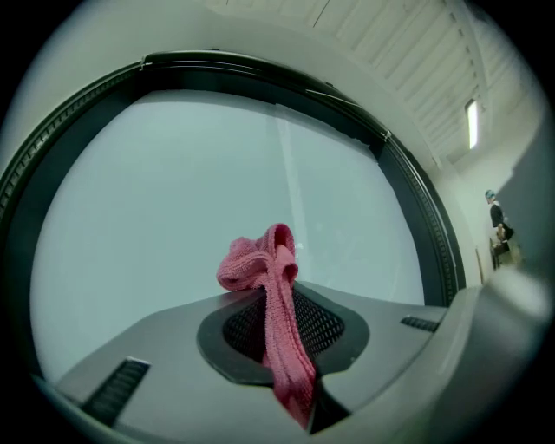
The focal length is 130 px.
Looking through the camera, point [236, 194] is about 0.147 m away.
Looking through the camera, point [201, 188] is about 0.135 m away.
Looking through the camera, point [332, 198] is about 0.207 m away.
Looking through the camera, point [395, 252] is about 0.220 m away.
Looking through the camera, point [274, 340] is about 0.075 m away.
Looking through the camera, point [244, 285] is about 0.092 m away.
